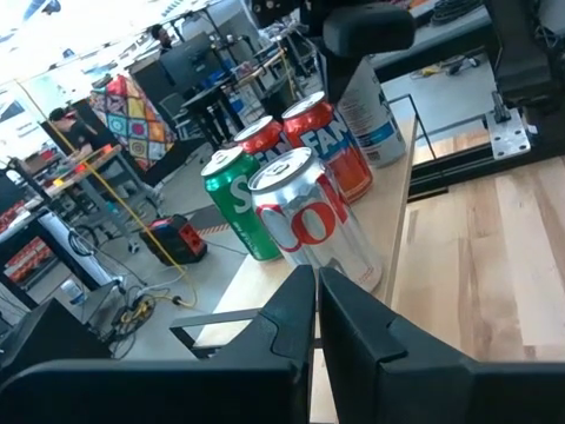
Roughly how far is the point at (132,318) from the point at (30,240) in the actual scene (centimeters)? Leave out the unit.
111.2
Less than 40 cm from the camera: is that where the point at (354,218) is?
yes
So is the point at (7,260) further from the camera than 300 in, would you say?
no
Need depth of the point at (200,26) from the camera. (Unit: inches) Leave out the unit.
185.8
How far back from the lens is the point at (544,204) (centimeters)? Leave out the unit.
49.2
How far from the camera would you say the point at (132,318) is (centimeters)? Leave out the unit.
278.9
